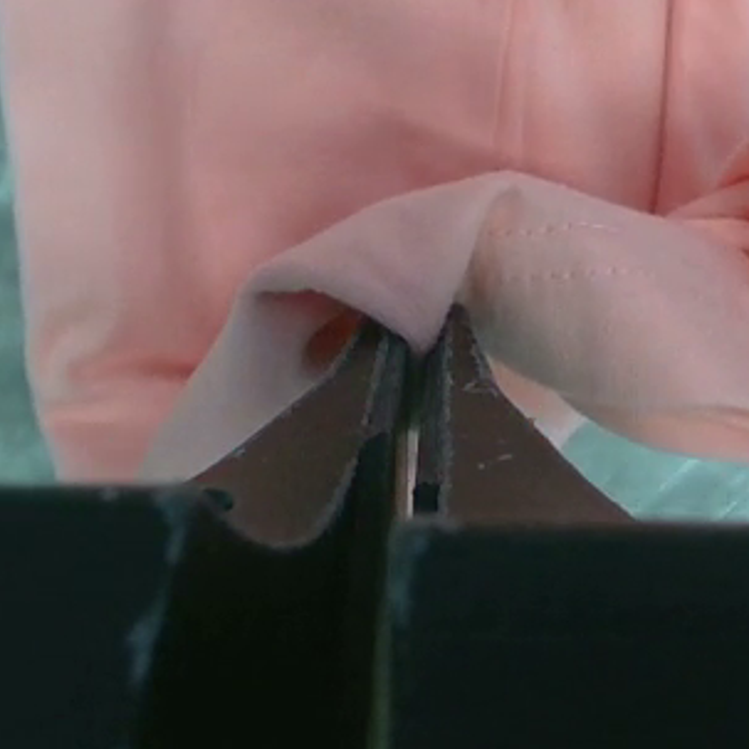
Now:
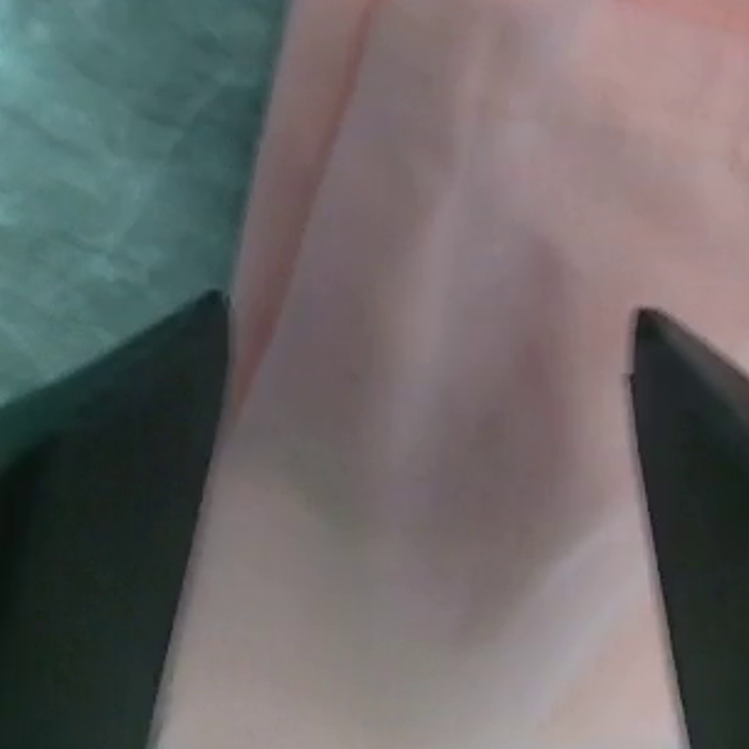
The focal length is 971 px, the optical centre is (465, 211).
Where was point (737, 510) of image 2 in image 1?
on the gripper
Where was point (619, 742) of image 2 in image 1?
hidden
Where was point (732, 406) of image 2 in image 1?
on the gripper
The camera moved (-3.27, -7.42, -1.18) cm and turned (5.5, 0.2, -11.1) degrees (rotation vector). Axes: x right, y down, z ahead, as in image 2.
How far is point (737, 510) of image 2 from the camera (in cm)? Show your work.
In image 1: it moves with the camera, so can't triangulate
Depth by eye ≈ 8.9 cm
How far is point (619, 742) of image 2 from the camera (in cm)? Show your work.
In image 1: hidden, so can't triangulate
Depth by eye ≈ 24.5 cm
